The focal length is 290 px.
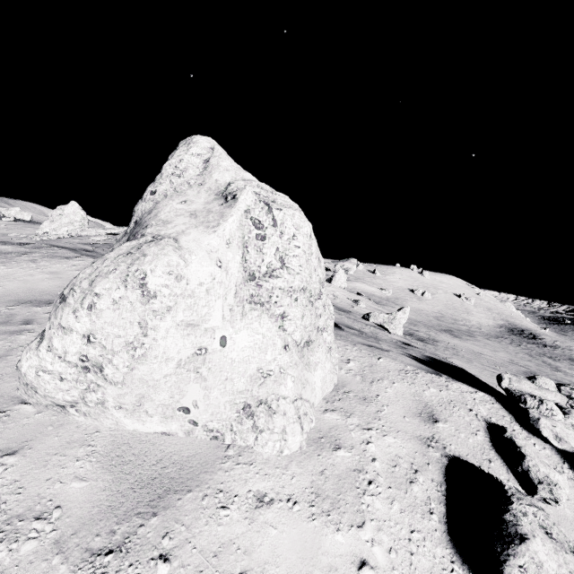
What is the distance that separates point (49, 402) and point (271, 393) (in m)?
1.60

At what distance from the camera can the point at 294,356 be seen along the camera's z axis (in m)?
2.58

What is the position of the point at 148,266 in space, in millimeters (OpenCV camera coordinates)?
(-878, -128, 1818)

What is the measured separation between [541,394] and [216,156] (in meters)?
4.98

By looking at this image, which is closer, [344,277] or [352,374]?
[352,374]

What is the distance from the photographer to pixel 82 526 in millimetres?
1568

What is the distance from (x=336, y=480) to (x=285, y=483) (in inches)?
16.4

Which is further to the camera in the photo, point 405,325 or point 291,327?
point 405,325

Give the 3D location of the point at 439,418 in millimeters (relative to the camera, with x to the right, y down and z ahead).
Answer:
(1656, 1432, 3127)

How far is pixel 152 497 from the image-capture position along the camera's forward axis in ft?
5.83

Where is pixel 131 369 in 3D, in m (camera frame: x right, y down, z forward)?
(-1.00, 0.53, 1.85)

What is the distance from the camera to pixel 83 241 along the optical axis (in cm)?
1688

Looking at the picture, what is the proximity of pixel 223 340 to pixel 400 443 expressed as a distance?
6.24ft

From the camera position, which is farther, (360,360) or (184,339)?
(360,360)

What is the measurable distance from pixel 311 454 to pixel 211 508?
33.8 inches

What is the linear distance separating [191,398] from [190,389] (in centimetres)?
8

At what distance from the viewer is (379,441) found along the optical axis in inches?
103

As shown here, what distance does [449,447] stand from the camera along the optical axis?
278cm

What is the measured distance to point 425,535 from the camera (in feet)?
6.70

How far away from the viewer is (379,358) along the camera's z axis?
418 centimetres

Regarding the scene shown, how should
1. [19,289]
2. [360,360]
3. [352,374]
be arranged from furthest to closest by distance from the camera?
[19,289] → [360,360] → [352,374]

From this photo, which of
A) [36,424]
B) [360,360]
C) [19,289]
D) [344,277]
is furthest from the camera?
[344,277]

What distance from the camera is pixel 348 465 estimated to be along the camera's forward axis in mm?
2320
